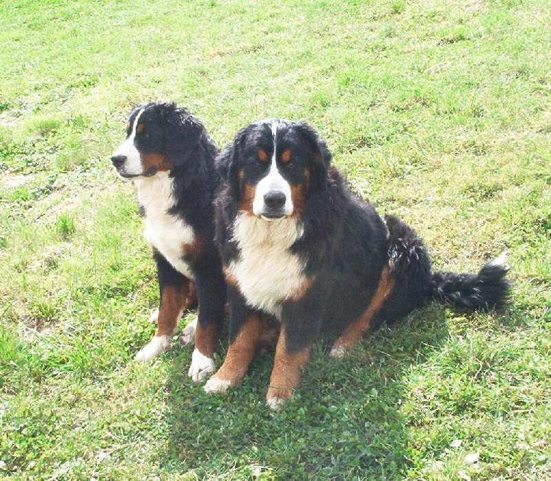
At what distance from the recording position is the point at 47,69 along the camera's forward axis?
10273 mm

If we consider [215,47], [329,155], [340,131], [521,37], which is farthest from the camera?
[215,47]

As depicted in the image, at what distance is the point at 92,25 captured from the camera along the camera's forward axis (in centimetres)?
1266

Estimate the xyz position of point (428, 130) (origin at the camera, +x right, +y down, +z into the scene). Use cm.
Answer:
(152, -110, 611)

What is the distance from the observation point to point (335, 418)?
321 centimetres

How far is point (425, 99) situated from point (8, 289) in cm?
467

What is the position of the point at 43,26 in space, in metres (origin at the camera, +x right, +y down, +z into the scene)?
(-4.96, -4.59, 13.12)

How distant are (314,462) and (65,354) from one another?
1.91 meters

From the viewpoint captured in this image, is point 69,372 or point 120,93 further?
point 120,93

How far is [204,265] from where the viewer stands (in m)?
3.85

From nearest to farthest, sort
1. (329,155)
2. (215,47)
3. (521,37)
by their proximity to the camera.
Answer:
(329,155) → (521,37) → (215,47)

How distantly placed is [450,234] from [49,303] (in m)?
3.05

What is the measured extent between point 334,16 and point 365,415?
28.3 ft

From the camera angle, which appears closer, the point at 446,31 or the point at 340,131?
the point at 340,131

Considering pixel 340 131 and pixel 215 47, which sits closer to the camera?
pixel 340 131

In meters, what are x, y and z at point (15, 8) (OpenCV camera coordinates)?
(-6.20, -5.53, 14.61)

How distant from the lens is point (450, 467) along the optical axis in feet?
9.05

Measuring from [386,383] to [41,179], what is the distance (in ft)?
15.7

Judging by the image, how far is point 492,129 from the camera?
5.96 m

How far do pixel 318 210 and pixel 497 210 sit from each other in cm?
196

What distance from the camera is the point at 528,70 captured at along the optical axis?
22.9 ft

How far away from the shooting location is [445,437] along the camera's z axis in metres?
2.98

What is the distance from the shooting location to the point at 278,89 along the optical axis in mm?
7844
